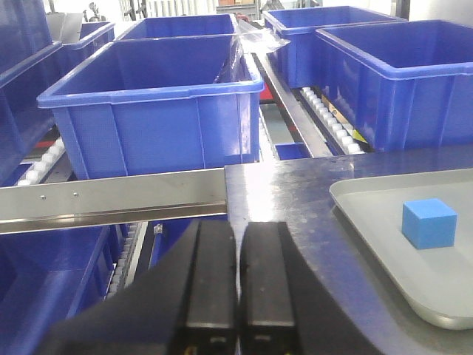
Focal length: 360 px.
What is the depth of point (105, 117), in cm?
58.2
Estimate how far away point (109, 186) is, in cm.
63.5
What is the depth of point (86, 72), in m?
0.746
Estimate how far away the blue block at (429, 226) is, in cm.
35.3
